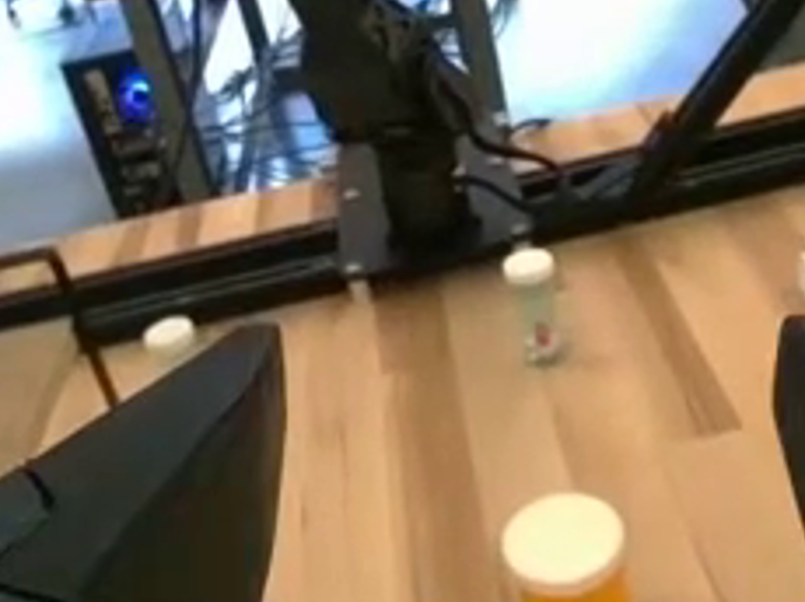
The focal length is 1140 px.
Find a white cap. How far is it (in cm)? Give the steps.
Position in the image: (565, 533)
Edges: (502, 546), (624, 546)
Size in pixels = 624 - 502 = 122 px
Actual size ≈ 4.5 cm
Distance from the camera = focal length * actual size / size in pixels = 1140 * 4.5 / 122 = 42.0 cm
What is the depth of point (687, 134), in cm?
73.5
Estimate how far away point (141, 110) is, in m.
2.585
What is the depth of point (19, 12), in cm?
399.0
